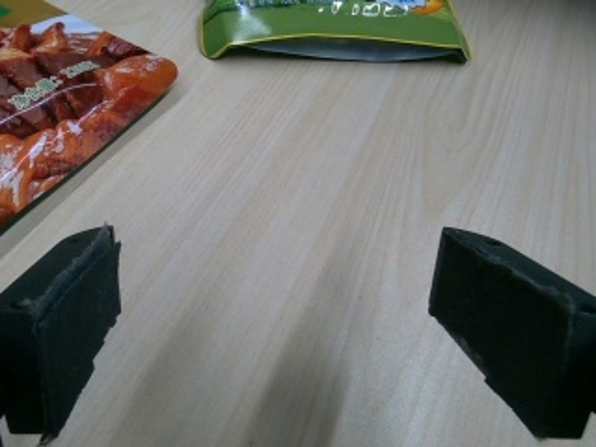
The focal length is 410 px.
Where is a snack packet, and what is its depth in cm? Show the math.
Pixel: (349, 30)
Edge pixels: (200, 30), (460, 30)
Size in the image = 460 - 200 = 260 px
Actual size: about 13.6 cm
Distance from the camera = focal length * actual size / size in the image = 410 * 13.6 / 260 = 21.4 cm
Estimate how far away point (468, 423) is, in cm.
12.2
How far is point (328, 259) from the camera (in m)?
0.15
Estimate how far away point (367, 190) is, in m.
0.17
